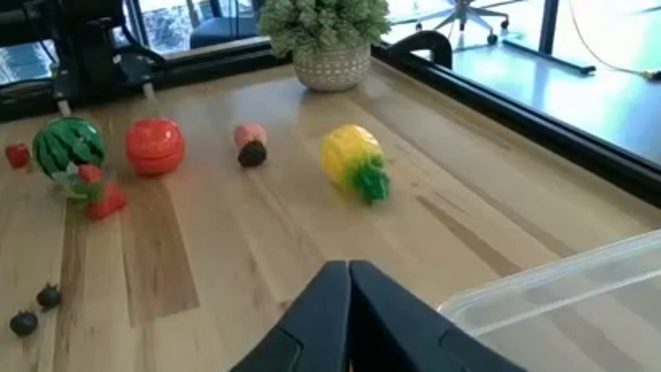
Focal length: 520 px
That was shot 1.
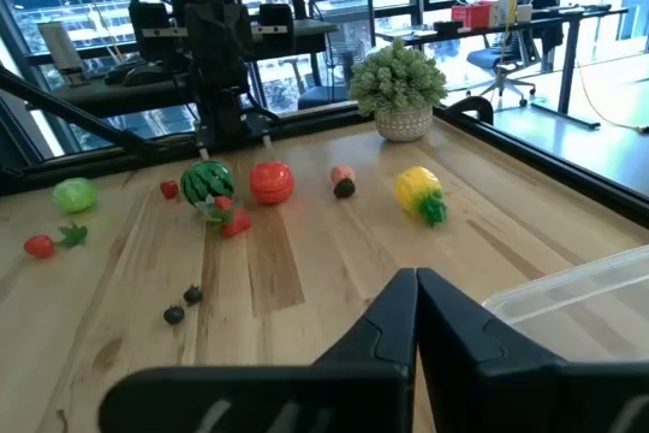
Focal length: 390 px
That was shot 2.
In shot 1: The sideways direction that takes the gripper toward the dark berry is left.
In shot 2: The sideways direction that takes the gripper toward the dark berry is left.
